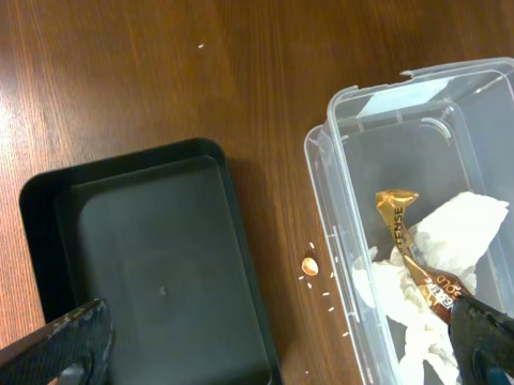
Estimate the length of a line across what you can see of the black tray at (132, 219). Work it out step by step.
Real size ≈ 19.0 cm
Opposite edges: (42, 305), (248, 258)
Size in the image = sqrt((248 - 42)^2 + (305 - 258)^2) = 211 px
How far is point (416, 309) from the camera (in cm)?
35.4
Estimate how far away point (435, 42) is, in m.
0.419
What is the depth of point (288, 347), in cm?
36.2
